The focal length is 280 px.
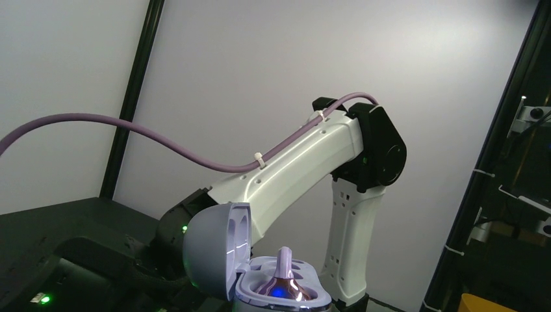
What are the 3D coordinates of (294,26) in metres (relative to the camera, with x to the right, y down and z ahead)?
(0.046, -0.363, 0.775)

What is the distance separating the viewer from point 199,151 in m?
0.84

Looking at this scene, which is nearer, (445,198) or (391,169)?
(391,169)

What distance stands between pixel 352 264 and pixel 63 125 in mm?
763

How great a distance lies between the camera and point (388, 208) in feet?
2.42

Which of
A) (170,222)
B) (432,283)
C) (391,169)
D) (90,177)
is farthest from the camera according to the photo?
(90,177)

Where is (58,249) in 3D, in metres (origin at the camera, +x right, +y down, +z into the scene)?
(-0.141, 0.058, 0.180)

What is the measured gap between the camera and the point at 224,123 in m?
0.82

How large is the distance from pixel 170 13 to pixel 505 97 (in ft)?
3.07

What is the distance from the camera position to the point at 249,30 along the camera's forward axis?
80.2cm

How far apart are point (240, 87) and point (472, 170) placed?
2.114 ft

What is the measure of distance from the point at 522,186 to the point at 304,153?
60.6 centimetres

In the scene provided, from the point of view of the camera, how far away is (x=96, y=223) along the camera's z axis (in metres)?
0.22

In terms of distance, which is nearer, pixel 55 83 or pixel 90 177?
pixel 55 83

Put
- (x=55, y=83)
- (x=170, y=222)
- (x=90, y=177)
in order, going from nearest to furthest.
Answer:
(x=170, y=222) → (x=55, y=83) → (x=90, y=177)

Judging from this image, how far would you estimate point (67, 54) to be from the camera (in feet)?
2.19

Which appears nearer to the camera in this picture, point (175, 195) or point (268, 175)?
point (268, 175)

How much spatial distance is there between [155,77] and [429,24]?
78.2cm

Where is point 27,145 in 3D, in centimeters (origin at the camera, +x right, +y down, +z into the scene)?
(-58.1, -3.0, 64.9)

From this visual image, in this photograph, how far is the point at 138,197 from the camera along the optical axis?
890 millimetres

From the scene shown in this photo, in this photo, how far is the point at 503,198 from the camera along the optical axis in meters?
0.67

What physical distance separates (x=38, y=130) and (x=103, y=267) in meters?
0.65

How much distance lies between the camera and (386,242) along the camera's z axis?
2.429 ft
